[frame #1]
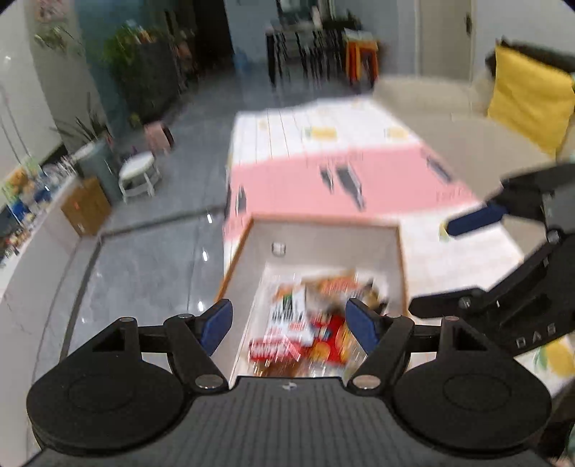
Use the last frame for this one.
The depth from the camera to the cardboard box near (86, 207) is 1.19 metres.
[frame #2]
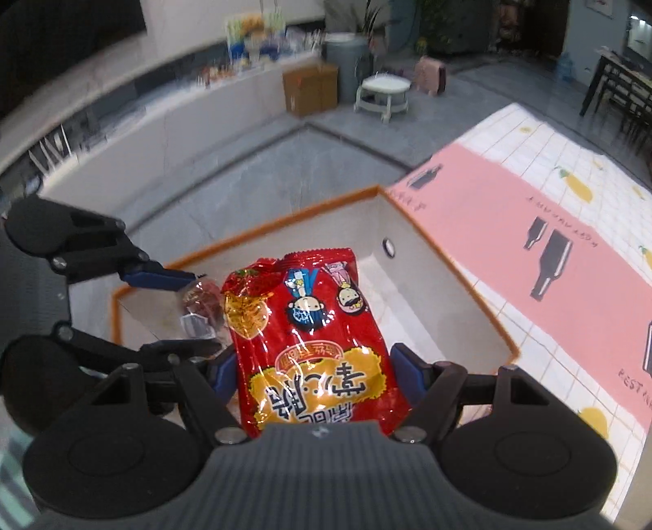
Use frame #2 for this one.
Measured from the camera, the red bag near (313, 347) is 0.12 metres away.
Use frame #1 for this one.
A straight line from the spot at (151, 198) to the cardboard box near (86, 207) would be 0.41 metres long.
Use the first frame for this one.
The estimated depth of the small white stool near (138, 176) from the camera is 1.43 metres.
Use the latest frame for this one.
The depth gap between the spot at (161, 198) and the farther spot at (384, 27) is 0.70 metres.
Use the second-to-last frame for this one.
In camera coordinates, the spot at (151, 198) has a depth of 1.42 metres.
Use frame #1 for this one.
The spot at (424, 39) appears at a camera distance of 1.79 metres.
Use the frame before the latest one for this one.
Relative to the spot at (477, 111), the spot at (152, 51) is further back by 1.35 metres.
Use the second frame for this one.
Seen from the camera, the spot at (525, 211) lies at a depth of 0.43 metres.
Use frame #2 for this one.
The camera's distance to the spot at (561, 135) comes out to 0.61 metres.
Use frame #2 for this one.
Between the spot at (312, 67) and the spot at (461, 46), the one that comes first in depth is the spot at (312, 67).
